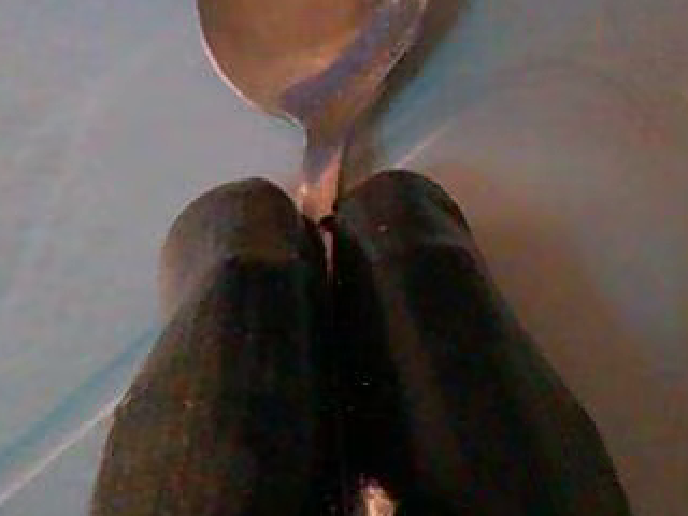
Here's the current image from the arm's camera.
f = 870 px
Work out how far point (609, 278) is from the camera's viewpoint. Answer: 3.8 inches.
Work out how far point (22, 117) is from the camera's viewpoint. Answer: 5.2 inches.
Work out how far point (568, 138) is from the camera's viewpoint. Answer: 4.1 inches.
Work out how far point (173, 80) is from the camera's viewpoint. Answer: 4.8 inches.
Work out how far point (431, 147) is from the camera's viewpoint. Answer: 4.3 inches.
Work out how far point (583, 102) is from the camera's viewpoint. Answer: 4.2 inches.
